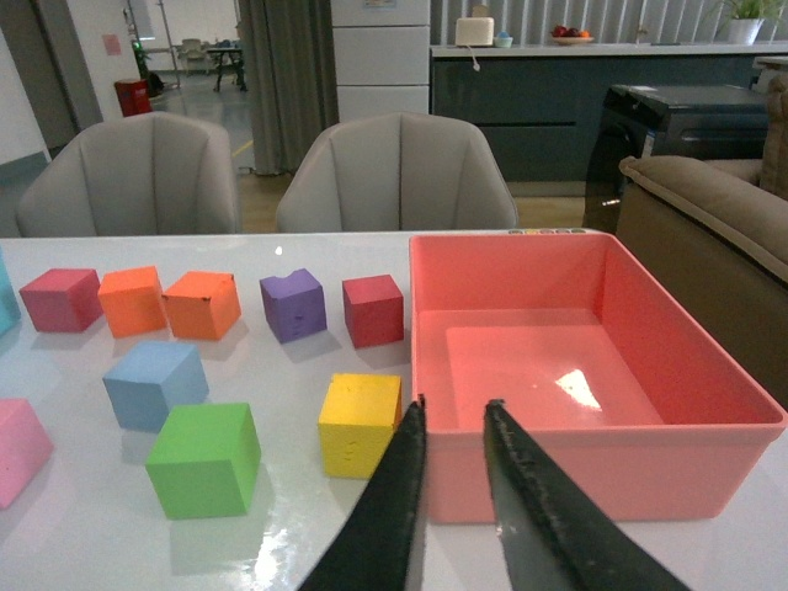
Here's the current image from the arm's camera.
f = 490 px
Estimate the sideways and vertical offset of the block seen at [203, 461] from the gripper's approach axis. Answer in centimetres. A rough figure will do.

14 centimetres to the left, 20 centimetres down.

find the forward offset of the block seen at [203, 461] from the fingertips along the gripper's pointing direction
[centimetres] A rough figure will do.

17 centimetres.

